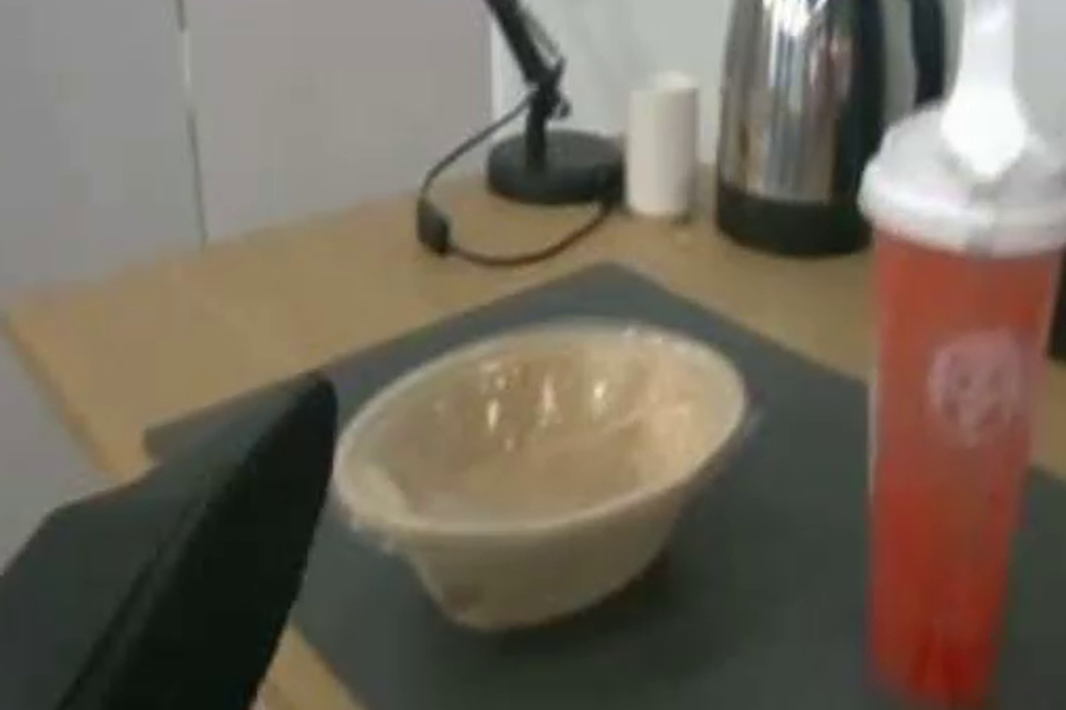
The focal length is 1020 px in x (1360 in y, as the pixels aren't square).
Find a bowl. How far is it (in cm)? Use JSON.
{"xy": [531, 464], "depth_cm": 55.7}
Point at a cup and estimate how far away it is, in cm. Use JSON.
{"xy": [968, 260], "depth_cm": 39.0}
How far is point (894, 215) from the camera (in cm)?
40.3
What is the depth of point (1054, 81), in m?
0.874
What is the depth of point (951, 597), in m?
0.445
